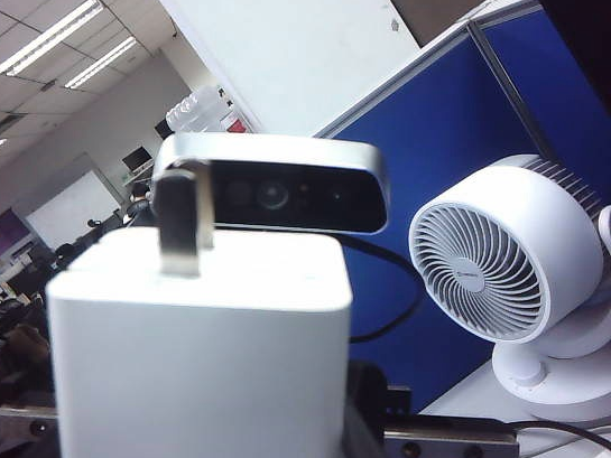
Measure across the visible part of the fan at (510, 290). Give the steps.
Real span ~ 29.0 cm
Edge pixels: (510, 157), (510, 392)
Apparent span = 392 - 157 = 235 px
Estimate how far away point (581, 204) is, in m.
0.55
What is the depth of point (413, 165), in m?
0.71
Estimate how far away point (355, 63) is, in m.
1.67
